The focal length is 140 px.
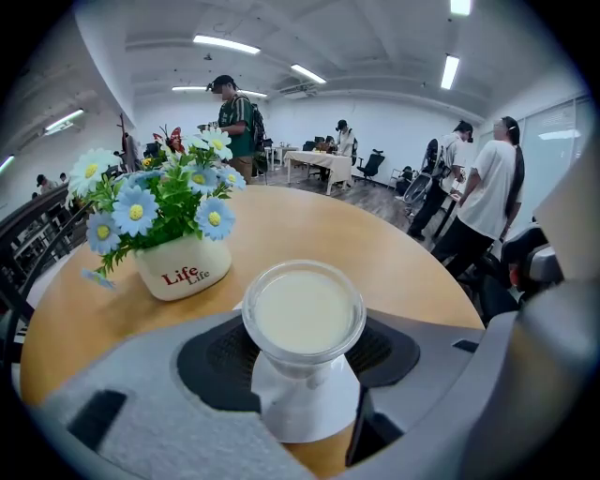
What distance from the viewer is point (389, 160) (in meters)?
3.504

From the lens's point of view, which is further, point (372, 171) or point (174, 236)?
point (372, 171)

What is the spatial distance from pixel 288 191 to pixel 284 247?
313mm

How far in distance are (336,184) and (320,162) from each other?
3.763 feet

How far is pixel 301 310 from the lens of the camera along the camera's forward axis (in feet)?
0.217

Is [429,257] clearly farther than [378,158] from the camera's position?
No

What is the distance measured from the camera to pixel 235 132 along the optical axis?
1.118 metres

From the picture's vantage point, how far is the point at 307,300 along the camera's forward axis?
69 millimetres

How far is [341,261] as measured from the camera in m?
0.228

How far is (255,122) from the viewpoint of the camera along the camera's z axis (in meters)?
1.175

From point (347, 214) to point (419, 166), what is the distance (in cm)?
457.3

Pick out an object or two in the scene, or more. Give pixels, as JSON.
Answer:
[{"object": "white dish", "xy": [310, 412]}, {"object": "cup", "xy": [302, 315]}]

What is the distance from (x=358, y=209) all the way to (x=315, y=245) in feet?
0.774

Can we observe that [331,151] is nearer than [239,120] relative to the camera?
No

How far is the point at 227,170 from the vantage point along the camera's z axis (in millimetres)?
143

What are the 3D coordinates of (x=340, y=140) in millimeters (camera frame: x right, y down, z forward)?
(867, -2123, 2652)

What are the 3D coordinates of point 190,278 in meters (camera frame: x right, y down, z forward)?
(-0.133, 0.050, 0.144)

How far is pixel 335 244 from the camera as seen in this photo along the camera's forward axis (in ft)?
0.869
